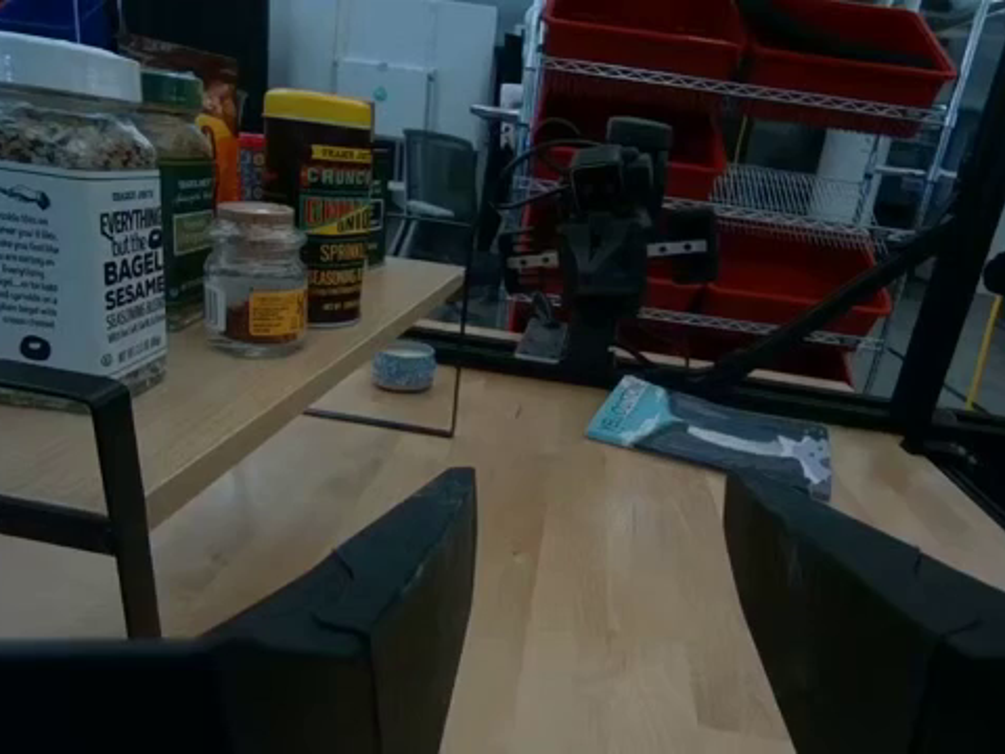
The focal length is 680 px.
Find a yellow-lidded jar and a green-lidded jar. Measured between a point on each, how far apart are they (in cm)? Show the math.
Yellow-lidded jar: pixel (317, 124), depth ≈ 30.1 cm
Green-lidded jar: pixel (172, 91), depth ≈ 27.8 cm
Offset across the image ≈ 5.3 cm
Depth offset = 30.1 − 27.8 = 2.3 cm
Distance = √(offset across the image² + depth offset²) = √(5.3² + 2.3²) = 5.8 cm
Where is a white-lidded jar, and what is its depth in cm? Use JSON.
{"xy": [47, 149], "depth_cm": 18.6}
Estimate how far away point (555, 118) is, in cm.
194.8
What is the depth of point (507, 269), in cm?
61.3
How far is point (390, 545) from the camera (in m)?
0.08
